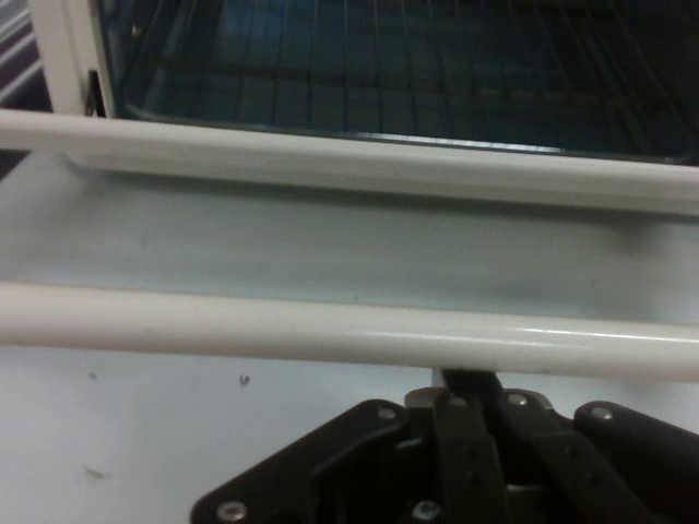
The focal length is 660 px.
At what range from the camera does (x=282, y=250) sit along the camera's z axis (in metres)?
0.419

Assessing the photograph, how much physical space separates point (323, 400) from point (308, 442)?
23.0cm

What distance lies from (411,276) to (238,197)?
0.431 feet

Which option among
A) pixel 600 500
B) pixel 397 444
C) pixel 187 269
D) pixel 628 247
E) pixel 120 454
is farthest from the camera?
pixel 628 247

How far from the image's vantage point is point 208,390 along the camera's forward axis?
1.129 ft

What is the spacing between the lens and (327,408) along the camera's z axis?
0.344m

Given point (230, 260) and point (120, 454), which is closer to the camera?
point (120, 454)

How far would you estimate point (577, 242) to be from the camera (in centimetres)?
45.5

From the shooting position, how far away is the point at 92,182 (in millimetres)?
444

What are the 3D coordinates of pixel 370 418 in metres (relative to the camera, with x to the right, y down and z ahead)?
(0.004, 0.031, 0.130)

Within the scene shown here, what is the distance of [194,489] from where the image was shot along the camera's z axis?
308 mm

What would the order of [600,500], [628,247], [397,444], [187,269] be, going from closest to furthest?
[600,500] < [397,444] < [187,269] < [628,247]

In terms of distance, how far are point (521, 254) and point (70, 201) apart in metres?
0.297

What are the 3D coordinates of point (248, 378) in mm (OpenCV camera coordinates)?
(-54, 62, 352)

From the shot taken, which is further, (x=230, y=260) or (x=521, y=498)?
(x=230, y=260)

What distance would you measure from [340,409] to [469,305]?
111 mm

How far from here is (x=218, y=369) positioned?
0.354 metres

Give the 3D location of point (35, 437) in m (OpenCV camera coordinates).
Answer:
(-0.149, 0.084, 0.317)

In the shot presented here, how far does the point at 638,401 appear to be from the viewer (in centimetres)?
36.9

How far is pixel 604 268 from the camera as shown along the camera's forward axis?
0.441m

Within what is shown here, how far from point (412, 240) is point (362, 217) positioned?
0.126ft

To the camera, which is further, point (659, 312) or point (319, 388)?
point (659, 312)

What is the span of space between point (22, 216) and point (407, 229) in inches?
9.65
